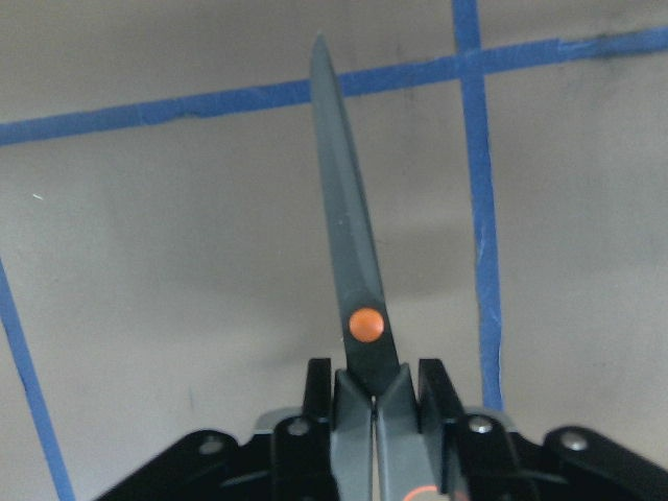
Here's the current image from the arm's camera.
> will need to grip the blade, how wide is it
1.2 cm
> the depth at the blade?
1. 14.2 cm 2. 7.0 cm 3. 57.9 cm 4. 28.7 cm
1
> real length of the blade?
1. 6.7 cm 2. 10.4 cm
2
